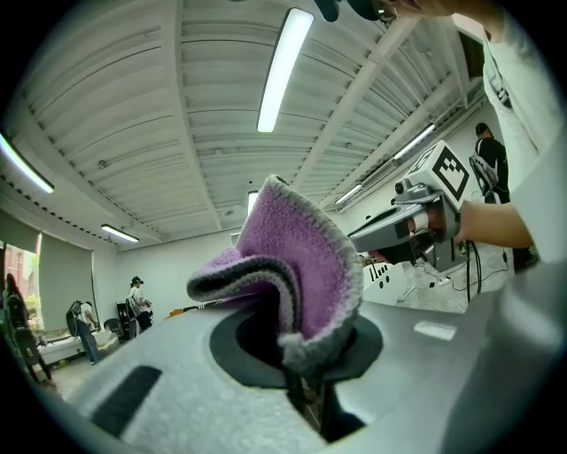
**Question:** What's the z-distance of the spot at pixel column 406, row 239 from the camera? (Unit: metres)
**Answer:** That's 0.128 m.

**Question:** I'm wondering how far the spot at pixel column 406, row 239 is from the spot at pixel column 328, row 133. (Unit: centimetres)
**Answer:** I'd say 222.2 cm.

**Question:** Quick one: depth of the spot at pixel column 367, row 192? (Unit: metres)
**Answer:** The depth is 4.375 m.

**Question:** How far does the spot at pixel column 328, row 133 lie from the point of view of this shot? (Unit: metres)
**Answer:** Somewhere near 1.784 m.

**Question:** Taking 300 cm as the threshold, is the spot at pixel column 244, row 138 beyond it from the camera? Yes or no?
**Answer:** no

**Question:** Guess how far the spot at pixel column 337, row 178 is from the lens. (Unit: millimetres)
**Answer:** The spot at pixel column 337, row 178 sits about 3621 mm away.

